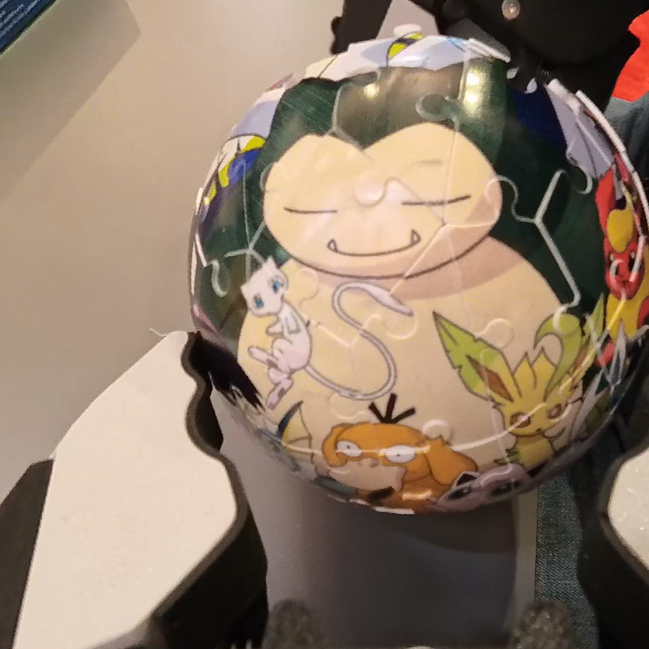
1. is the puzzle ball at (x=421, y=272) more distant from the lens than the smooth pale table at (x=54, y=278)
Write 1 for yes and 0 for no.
0
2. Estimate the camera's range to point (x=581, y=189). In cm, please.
8.5
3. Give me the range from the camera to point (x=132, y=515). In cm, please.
7.7
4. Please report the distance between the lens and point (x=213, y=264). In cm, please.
10.6
